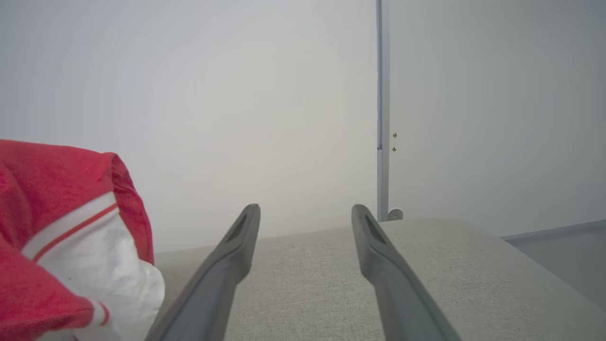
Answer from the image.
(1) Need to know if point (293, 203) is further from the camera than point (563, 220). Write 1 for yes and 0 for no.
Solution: 0
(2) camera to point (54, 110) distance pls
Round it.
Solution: 46 cm
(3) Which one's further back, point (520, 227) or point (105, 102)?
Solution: point (520, 227)
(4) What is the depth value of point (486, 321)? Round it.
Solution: 23 cm
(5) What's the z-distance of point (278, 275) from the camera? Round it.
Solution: 33 cm
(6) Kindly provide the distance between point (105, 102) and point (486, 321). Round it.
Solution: 71 cm
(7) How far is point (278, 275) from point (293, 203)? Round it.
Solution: 27 cm
